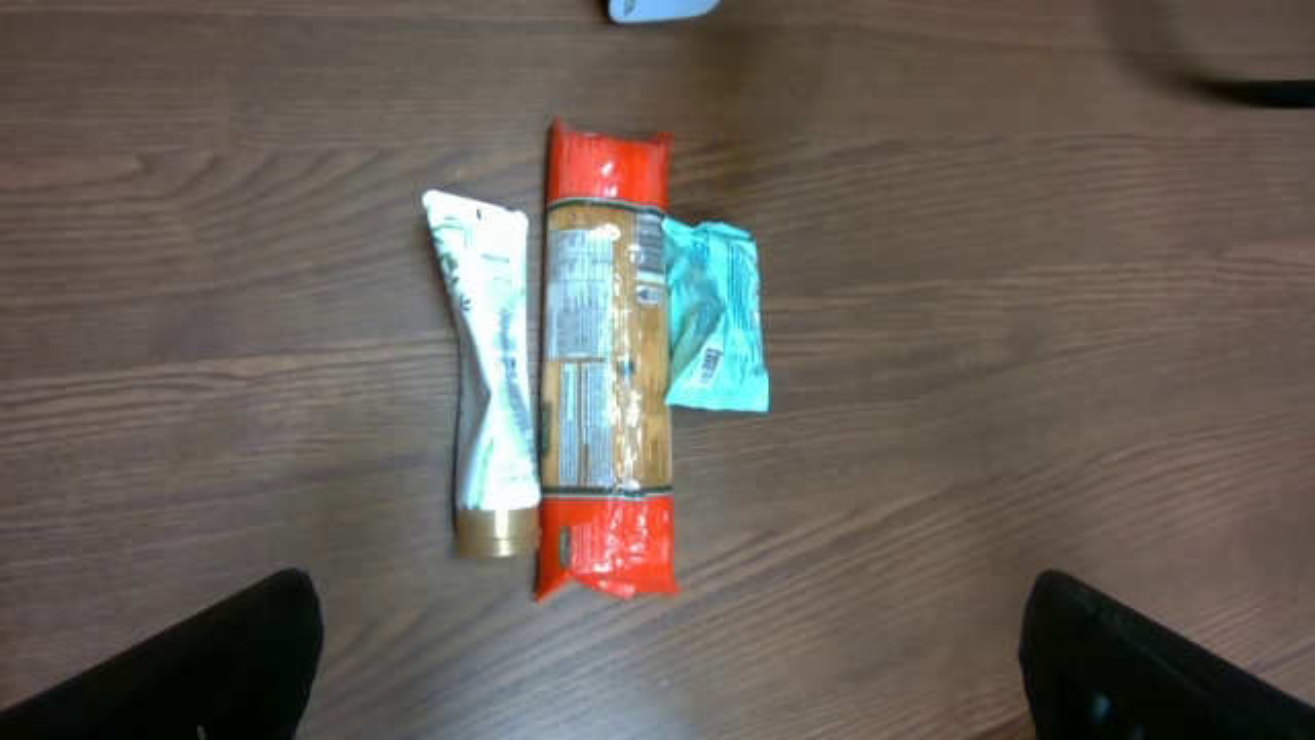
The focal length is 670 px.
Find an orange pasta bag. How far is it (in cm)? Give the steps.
Position in the image: (605, 414)
Endpoints: (608, 138), (608, 593)
Size in pixels = 593 - 138 = 455 px
Actual size ~ 28.5 cm
Depth = focal length * actual size / size in pixels = 670 * 28.5 / 455 = 42.0 cm
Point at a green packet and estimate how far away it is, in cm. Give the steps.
Position in the image: (720, 362)
Endpoints: (714, 222), (717, 409)
Size in pixels = sqrt((717 - 714)**2 + (409 - 222)**2) = 187 px
Actual size ~ 12.4 cm
Depth = focal length * actual size / size in pixels = 670 * 12.4 / 187 = 44.4 cm
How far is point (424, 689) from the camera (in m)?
0.391
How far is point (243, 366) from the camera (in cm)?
38.4
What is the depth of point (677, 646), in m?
0.439
